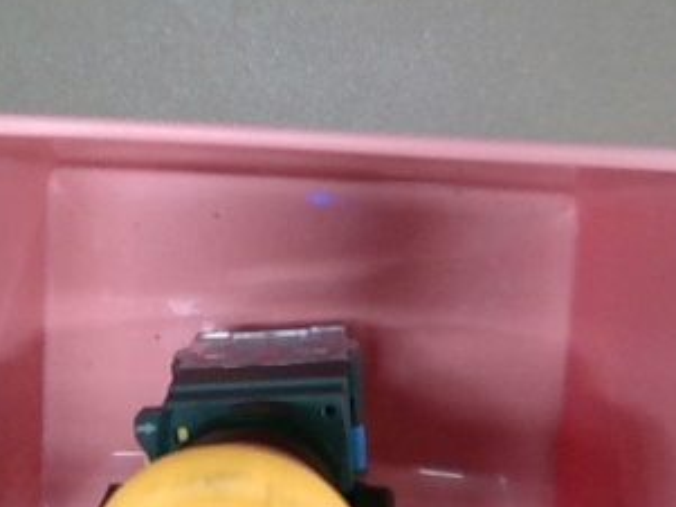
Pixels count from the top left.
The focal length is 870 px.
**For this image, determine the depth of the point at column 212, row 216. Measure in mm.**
I'd estimate 206 millimeters.

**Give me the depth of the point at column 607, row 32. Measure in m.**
Depth: 0.203 meters.

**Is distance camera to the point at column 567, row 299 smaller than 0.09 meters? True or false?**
False

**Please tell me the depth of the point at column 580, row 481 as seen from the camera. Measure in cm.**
Close to 20.1 centimeters.

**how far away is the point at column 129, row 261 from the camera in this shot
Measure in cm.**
The point at column 129, row 261 sits about 20.7 centimeters away.

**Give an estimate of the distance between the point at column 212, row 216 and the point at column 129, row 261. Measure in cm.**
Somewhere around 2.3 centimeters.

